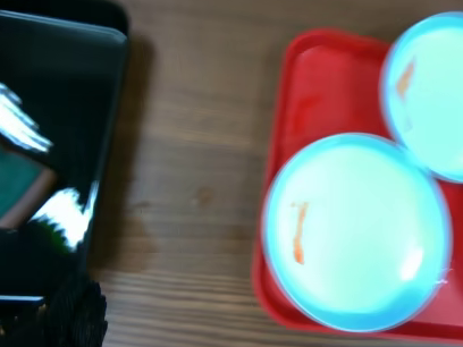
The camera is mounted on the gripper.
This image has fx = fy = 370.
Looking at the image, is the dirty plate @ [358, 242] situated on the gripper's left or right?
Right
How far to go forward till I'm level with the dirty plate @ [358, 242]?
8.8 in
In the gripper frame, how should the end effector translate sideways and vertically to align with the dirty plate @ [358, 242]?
2.8 in right, then 6.0 in down
